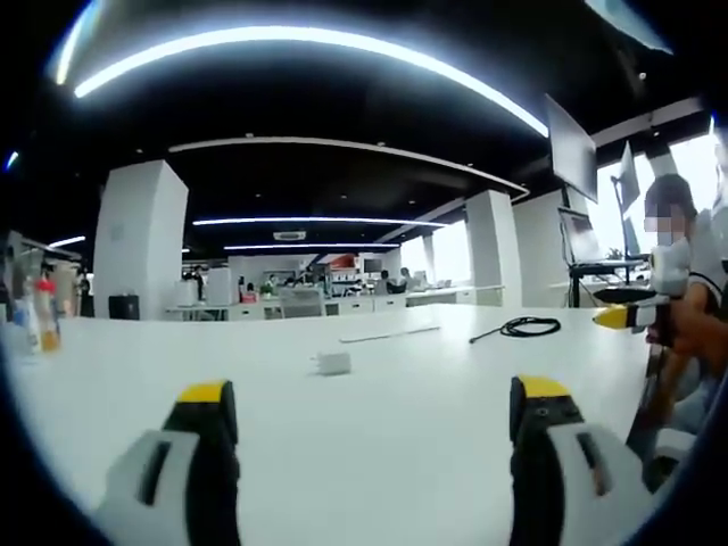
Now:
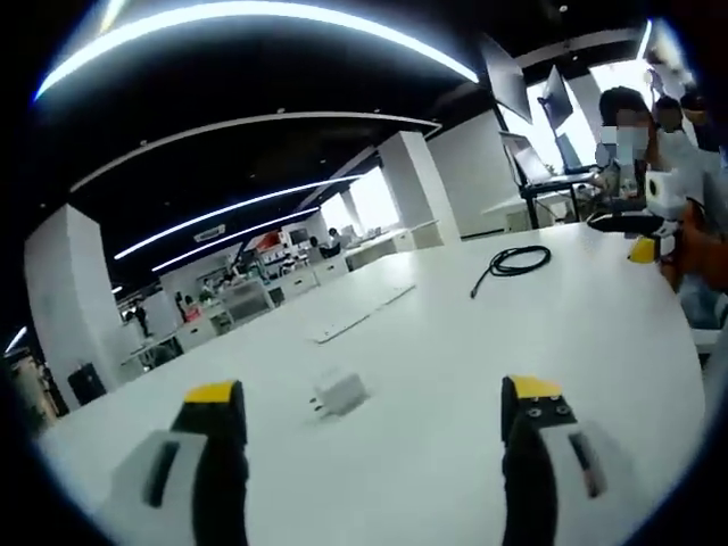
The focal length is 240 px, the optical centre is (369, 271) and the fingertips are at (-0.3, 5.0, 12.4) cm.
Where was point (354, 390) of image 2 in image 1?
[343, 365]
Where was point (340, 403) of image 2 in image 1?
[330, 370]
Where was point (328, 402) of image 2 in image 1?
[322, 364]
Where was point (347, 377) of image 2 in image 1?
[342, 353]
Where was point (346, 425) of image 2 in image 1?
[327, 383]
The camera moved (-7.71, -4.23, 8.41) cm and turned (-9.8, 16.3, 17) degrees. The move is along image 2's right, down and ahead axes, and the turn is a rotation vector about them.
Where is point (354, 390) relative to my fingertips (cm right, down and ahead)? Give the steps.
Same point in image 1: (343, 365)
Lens distortion: too large to triangulate
Depth ≈ 28.5 cm
Right of the camera ≈ -1.9 cm
Down from the camera ≈ 15.5 cm
From the fingertips = (right, down, depth) − fingertips = (-1.9, 15.5, 28.5) − (-0.3, 5.0, 12.4) = (-1.6, 10.5, 16.1) cm
Between the fingers? no
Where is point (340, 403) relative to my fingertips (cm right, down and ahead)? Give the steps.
Same point in image 1: (330, 370)
Lens distortion: too large to triangulate
Depth ≈ 27.2 cm
Right of the camera ≈ -3.6 cm
Down from the camera ≈ 16.8 cm
From the fingertips = (right, down, depth) − fingertips = (-3.6, 16.8, 27.2) − (-0.3, 5.0, 12.4) = (-3.3, 11.8, 14.8) cm
Between the fingers? no
